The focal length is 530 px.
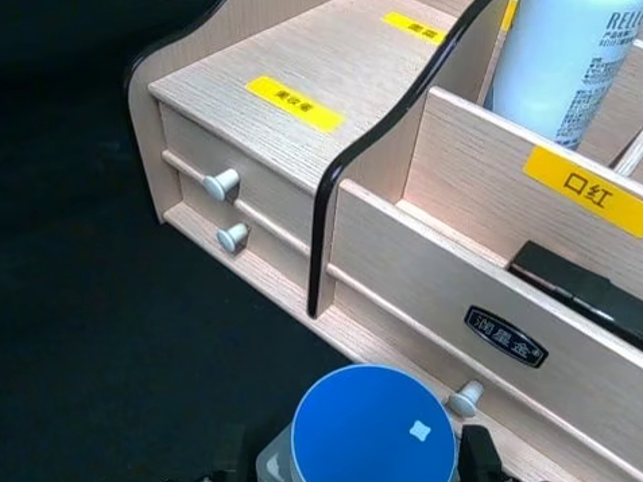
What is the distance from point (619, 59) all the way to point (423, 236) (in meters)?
0.096

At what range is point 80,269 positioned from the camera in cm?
27.5

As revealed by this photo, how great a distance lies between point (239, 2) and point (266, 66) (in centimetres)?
3.4

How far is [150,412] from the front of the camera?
0.739 ft

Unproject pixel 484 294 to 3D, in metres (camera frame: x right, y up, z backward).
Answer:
(0.055, -0.018, -0.179)

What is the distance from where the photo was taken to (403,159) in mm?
235

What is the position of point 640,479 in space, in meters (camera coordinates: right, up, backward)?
(0.110, -0.082, -0.174)

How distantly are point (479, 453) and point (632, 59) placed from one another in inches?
6.70

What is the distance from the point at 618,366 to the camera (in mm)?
157

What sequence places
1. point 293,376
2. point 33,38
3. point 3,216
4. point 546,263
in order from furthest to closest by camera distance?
point 33,38, point 3,216, point 293,376, point 546,263

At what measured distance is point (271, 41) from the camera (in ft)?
0.917

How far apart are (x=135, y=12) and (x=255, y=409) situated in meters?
0.385

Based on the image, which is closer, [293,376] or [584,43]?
[584,43]

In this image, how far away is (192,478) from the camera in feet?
0.682

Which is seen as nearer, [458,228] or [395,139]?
[395,139]

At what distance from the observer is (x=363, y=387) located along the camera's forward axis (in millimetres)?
181

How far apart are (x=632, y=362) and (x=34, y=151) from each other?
34.2 cm

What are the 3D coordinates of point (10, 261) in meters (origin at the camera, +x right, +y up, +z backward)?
(-0.162, -0.011, -0.276)

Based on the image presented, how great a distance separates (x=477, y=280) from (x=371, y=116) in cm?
9.9

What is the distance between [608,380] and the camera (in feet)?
0.533

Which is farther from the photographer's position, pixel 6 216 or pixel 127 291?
pixel 6 216

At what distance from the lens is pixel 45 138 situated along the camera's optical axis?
346 mm

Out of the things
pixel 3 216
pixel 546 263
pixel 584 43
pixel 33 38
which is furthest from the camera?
pixel 33 38
